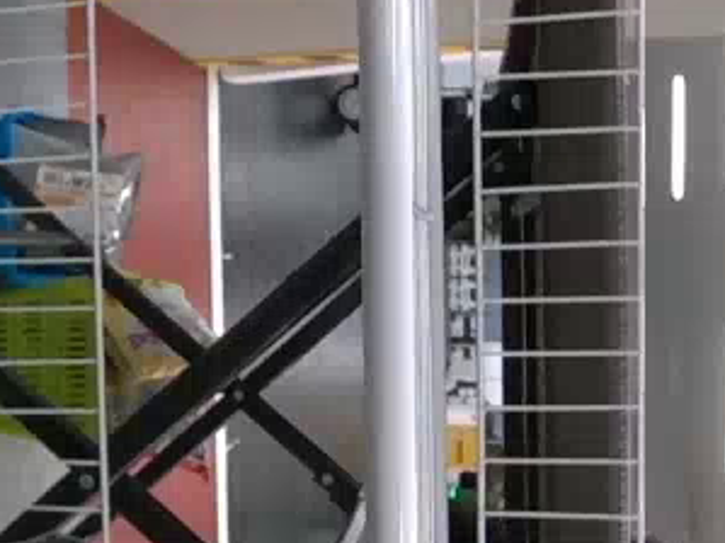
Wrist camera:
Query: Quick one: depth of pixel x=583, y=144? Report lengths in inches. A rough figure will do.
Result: 18in
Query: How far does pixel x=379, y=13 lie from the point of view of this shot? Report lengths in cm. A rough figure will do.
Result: 21cm
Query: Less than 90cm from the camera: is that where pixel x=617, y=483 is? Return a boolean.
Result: True
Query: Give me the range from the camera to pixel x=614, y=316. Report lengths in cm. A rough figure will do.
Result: 45cm
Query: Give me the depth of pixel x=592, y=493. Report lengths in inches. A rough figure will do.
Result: 18in
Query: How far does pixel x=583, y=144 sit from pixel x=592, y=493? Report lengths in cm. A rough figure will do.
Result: 17cm
